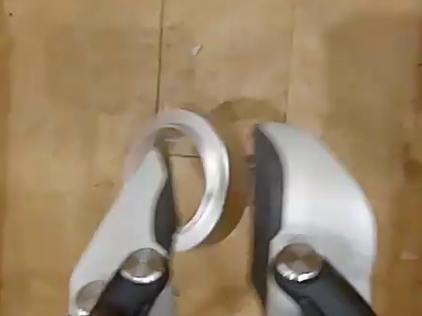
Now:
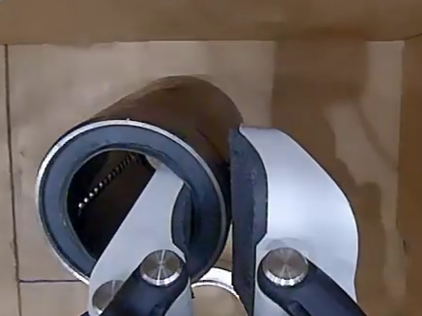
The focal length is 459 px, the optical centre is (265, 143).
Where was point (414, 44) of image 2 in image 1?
out of view
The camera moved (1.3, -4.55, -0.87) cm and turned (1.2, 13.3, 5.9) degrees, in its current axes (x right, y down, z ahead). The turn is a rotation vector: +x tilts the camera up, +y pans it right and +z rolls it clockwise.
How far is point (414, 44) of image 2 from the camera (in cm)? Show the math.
In image 1: out of view, so can't triangulate
Depth by eye ~ 19.7 cm
